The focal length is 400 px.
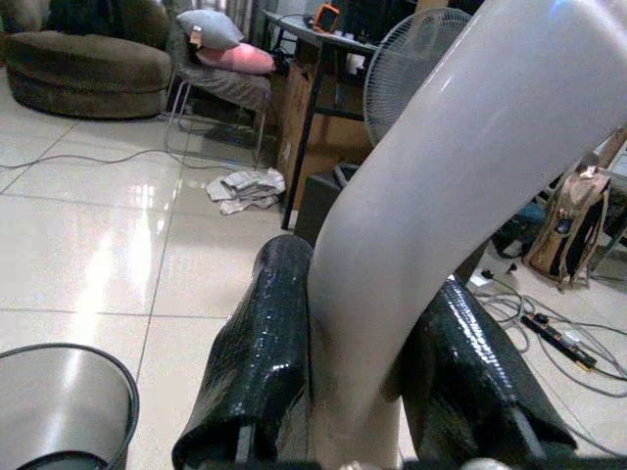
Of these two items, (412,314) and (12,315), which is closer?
(412,314)

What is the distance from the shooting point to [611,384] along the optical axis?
1.10 m

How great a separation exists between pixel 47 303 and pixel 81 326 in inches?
4.34

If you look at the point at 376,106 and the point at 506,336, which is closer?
the point at 506,336

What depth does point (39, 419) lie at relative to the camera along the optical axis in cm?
60.9

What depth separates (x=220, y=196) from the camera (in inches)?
58.15

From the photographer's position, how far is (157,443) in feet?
2.27

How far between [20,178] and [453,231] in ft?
5.21

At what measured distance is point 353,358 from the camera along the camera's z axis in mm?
66

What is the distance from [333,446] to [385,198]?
5.2 centimetres

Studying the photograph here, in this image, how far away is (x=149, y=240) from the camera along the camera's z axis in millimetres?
1170

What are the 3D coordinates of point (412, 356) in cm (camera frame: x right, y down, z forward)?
(1.5, 2.0, 6.2)

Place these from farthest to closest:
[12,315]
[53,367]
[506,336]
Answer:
[12,315] → [53,367] → [506,336]

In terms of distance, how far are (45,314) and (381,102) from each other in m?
0.92

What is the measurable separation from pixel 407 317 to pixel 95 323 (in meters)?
0.98

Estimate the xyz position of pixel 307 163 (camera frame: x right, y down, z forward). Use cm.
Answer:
(-2.6, -24.4, 143.9)

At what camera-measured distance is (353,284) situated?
0.201 ft

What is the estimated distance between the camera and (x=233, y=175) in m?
1.53

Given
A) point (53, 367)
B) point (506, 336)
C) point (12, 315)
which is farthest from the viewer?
point (12, 315)

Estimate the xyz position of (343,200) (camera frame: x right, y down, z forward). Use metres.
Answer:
(0.005, -0.005, 0.066)

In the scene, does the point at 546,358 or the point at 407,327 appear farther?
the point at 546,358

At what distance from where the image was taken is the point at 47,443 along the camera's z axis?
2.083ft

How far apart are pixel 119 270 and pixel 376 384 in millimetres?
1101
